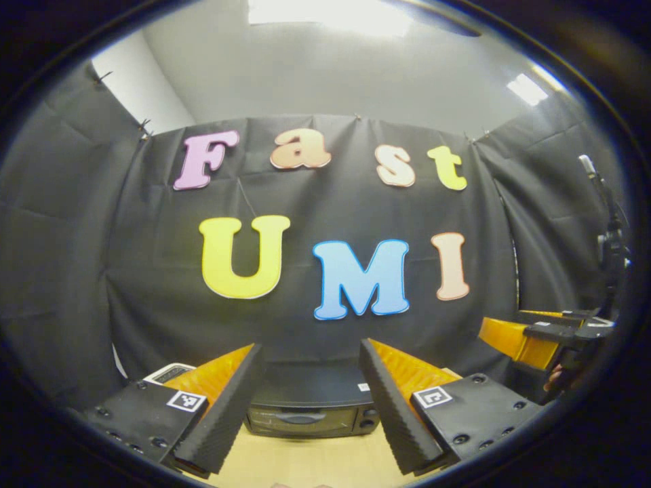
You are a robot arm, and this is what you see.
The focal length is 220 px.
Prompt: i need the depth for the spot at pixel 461,272
I need it in centimeters. Answer in JSON.
Response: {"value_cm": 83.0}

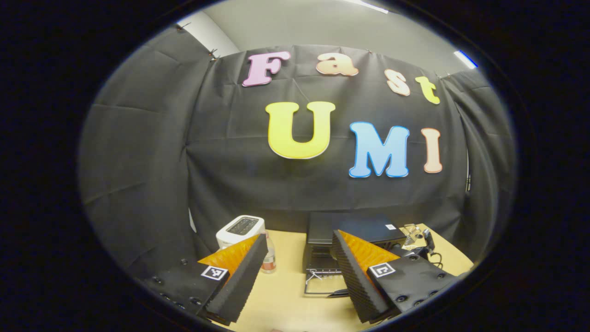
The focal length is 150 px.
Prompt: i need the depth for the spot at pixel 246,74
I need it in centimeters. Answer in JSON.
Response: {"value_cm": 71.6}

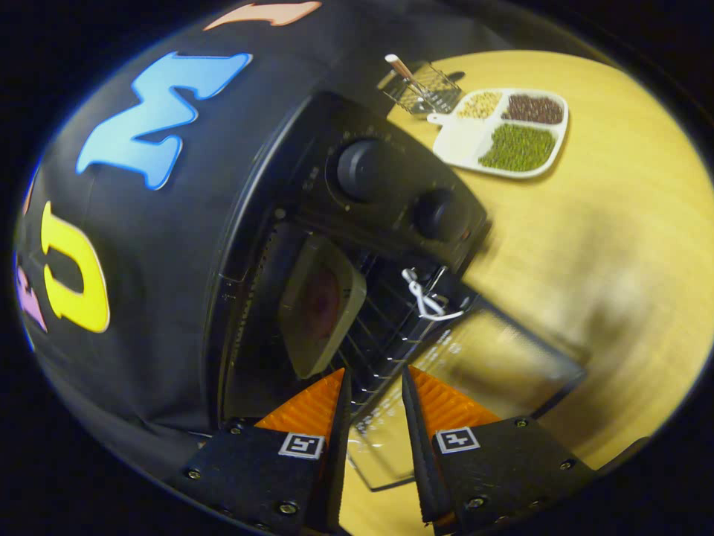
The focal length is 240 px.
Prompt: i need the depth for the black electric oven seen at 307,186
I need it in centimeters. Answer in JSON.
Response: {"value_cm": 10.5}

